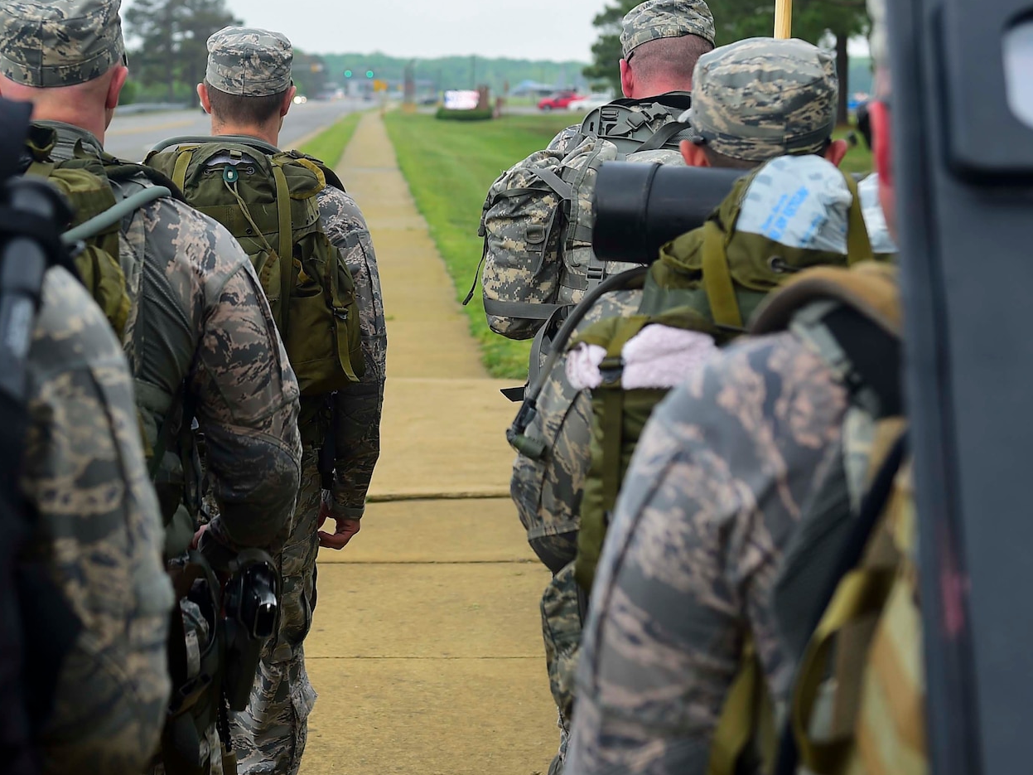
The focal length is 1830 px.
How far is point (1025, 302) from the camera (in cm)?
128.1
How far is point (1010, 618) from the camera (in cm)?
125.9
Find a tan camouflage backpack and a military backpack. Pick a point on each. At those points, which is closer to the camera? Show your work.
Tan camouflage backpack: at (561, 211), depth ≈ 327.4 cm
Military backpack: at (698, 316), depth ≈ 203.2 cm
Comparison: 203.2 < 327.4
Closer: military backpack
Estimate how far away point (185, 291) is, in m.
2.368
